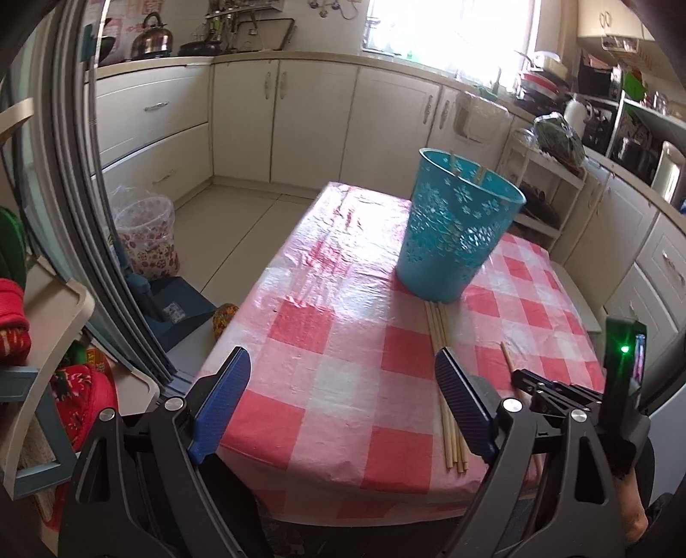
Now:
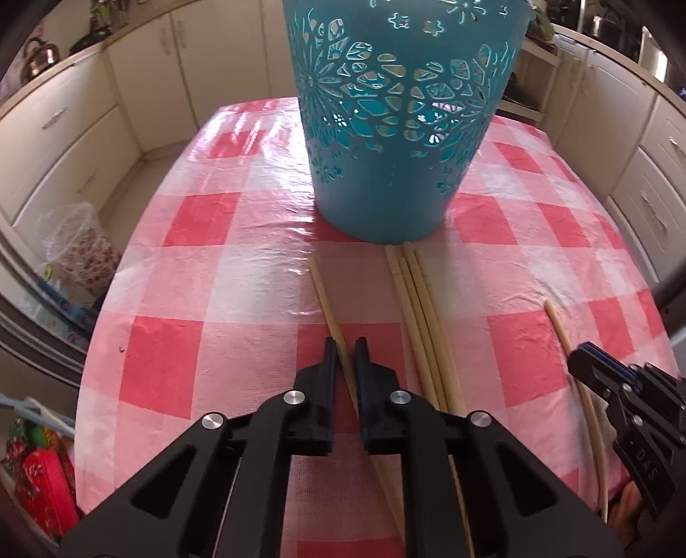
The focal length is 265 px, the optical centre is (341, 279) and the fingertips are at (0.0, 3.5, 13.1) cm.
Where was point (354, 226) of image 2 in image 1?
[416, 288]
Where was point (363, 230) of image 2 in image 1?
[420, 291]
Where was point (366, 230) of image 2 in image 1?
[421, 291]
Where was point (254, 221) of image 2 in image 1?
[362, 270]
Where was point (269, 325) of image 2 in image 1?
[372, 321]
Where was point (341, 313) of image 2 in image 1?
[405, 325]
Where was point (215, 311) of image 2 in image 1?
[342, 308]
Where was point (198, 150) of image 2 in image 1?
[321, 212]
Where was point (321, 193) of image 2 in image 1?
[403, 267]
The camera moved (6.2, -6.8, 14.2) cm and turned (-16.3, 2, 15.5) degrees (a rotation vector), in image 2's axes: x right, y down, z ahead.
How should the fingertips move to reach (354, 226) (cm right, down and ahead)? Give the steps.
Same point in image 1: (416, 288)
Lens distortion: too large to triangulate
Estimated depth ~ 16.4 cm
Right of the camera = (x - centre x) * depth / focal length = (354 - 341) * 16.4 / 265 = 0.8 cm
Down from the camera = (y - centre y) * depth / focal length = (226 - 279) * 16.4 / 265 = -3.3 cm
From the fingertips = (right, down, depth) - fingertips = (0.8, -3.3, 16.4) - (0.0, 3.5, 13.1) = (0.8, -6.8, 3.3) cm
Between the fingers? no
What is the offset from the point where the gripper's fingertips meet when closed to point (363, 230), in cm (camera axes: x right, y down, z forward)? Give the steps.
Same point in image 1: (420, 291)
Lens distortion: too large to triangulate
Estimated depth ~ 16.3 cm
Right of the camera = (x - centre x) * depth / focal length = (363 - 341) * 16.3 / 265 = 1.4 cm
Down from the camera = (y - centre y) * depth / focal length = (230 - 279) * 16.3 / 265 = -3.0 cm
From the fingertips = (right, down, depth) - fingertips = (1.4, -3.0, 16.3) - (0.0, 3.5, 13.1) = (1.4, -6.5, 3.2) cm
Between the fingers? no
